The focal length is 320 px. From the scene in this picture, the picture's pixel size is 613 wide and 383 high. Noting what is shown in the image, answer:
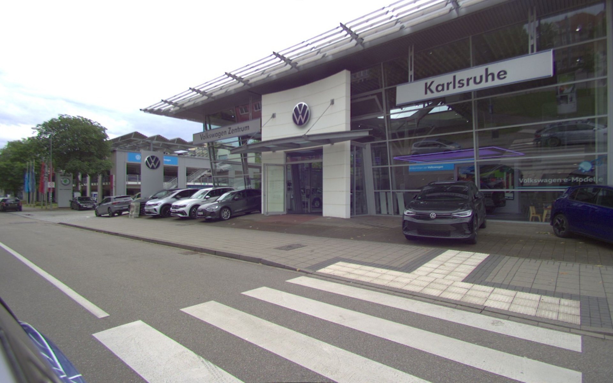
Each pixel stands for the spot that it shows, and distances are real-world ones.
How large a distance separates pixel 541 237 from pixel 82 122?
45775 mm

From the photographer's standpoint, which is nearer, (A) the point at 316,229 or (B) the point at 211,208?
(A) the point at 316,229

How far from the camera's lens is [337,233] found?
10913 millimetres

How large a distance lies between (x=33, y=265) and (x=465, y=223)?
396 inches

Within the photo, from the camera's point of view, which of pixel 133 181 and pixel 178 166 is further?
pixel 178 166

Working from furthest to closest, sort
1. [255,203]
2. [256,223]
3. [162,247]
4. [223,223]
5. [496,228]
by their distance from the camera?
[255,203]
[223,223]
[256,223]
[496,228]
[162,247]

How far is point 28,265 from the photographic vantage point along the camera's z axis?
7.03 metres

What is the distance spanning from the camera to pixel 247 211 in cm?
1697

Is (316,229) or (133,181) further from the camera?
(133,181)

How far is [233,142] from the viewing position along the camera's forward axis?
2320 centimetres

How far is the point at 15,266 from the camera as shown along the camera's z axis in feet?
22.6

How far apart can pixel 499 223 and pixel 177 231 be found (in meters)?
12.6

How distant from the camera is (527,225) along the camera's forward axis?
1089cm

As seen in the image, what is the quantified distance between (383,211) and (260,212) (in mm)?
6751

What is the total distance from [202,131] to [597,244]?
67.0 feet

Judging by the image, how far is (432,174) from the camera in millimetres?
30308

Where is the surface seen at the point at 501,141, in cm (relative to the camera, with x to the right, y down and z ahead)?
(1749, -416, 2793)

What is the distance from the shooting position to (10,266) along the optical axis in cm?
696

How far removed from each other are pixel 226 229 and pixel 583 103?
19.2 m

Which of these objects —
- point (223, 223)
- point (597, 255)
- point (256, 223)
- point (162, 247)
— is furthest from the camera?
point (223, 223)

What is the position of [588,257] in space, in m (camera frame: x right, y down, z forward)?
(6.03, 1.36, 6.69)

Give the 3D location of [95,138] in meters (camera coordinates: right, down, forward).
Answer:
(-24.14, -5.92, 37.37)

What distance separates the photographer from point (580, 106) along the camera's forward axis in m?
17.3
